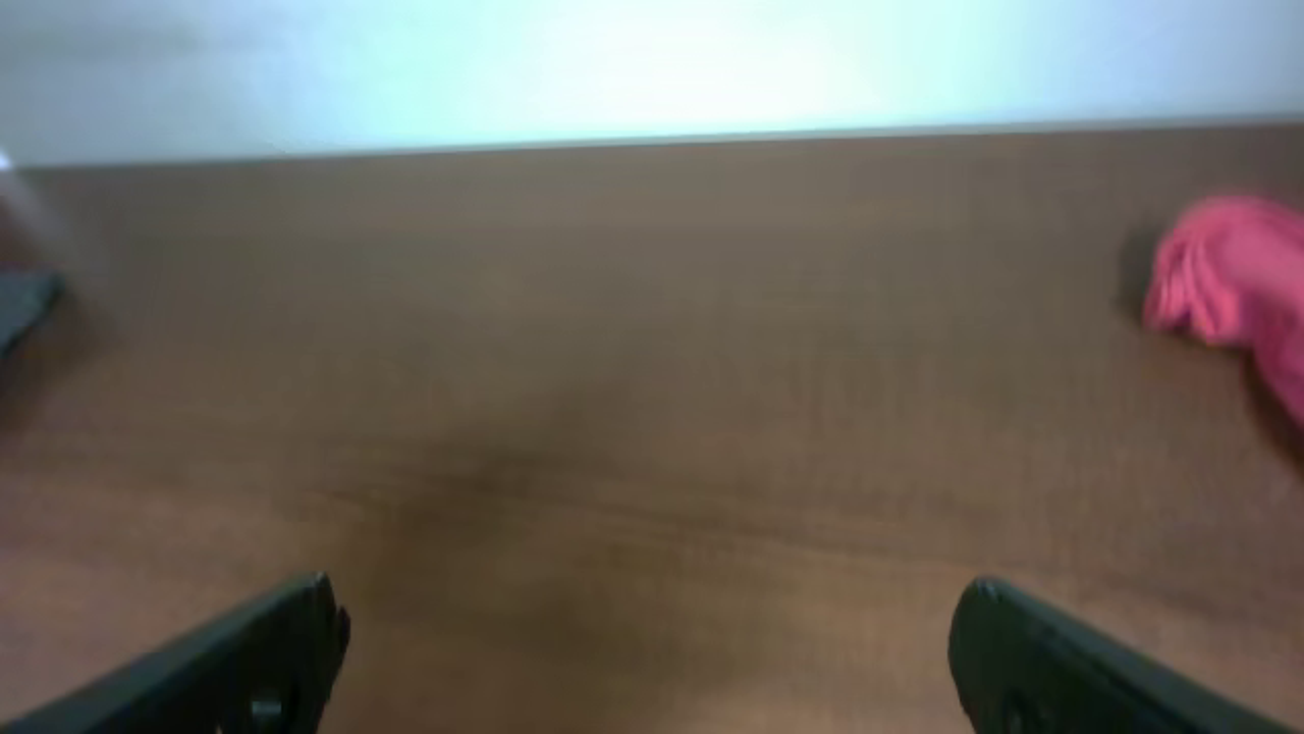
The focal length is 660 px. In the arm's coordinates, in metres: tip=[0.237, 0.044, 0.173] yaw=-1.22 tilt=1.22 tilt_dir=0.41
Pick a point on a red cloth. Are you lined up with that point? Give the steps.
Red cloth: pixel (1225, 296)
Spot straight below the gripper: below the picture
Error right in the picture: about 0.270 m
Error up in the picture: about 0.220 m
Picture right, in the arm's axes = (cos(yaw), sin(yaw)) = (cos(-1.22), sin(-1.22)) = (0.344, -0.939)
Picture up, in the arm's axes = (-sin(yaw), cos(yaw)) = (0.939, 0.344)
Move = error right * picture right + error up * picture up = 0.270 * (0.344, -0.939) + 0.220 * (0.939, 0.344) = (0.299, -0.178) m
Goal = tip + move = (0.237, 0.044) + (0.299, -0.178) = (0.536, -0.134) m
Distance to move = sqrt(0.299^2 + (-0.178)^2) = 0.348 m
Lined up (within 0.02 m)? 0.348 >= 0.02, so no
